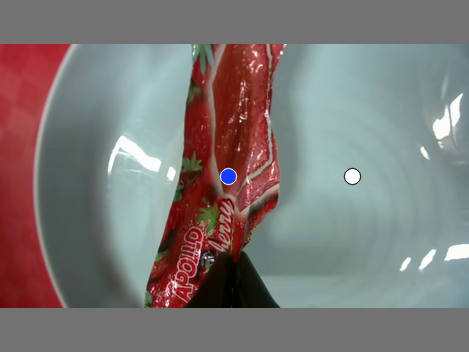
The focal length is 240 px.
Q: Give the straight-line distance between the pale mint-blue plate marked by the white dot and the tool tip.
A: approximately 5.6 centimeters
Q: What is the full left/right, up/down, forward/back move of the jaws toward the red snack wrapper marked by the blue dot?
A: 0.1 centimeters to the left, 3.7 centimeters up, 0.3 centimeters forward
